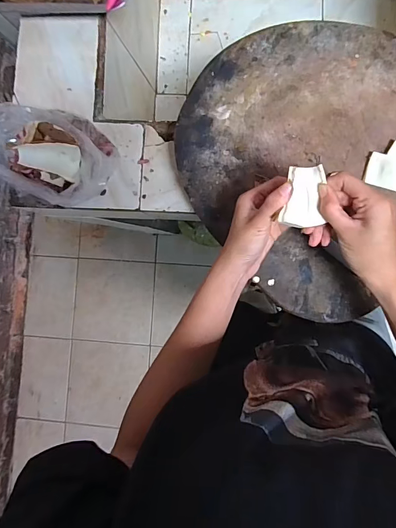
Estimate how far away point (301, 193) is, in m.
0.333
